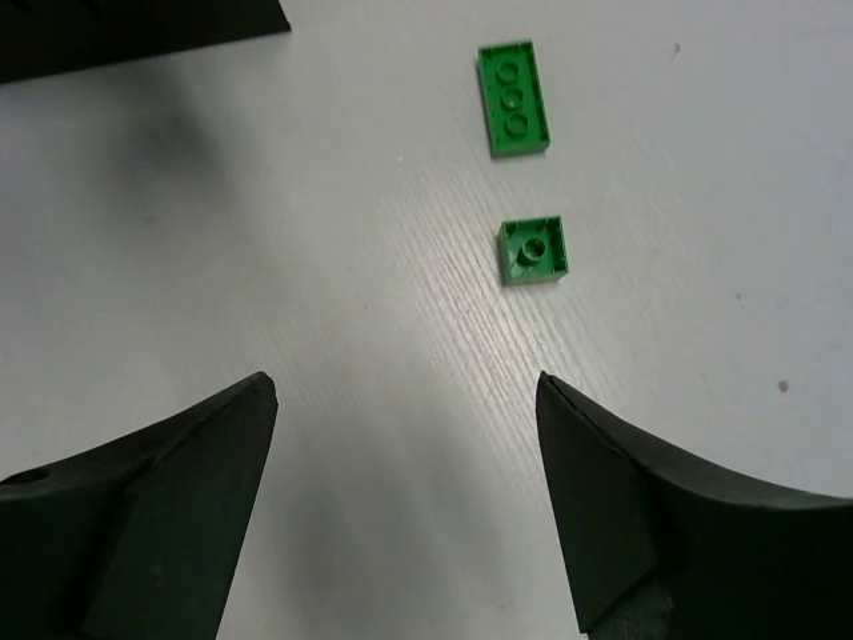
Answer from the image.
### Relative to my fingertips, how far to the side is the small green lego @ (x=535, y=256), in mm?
65 mm to the right, approximately.

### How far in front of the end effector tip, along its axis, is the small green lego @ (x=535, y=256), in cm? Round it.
13 cm ahead.

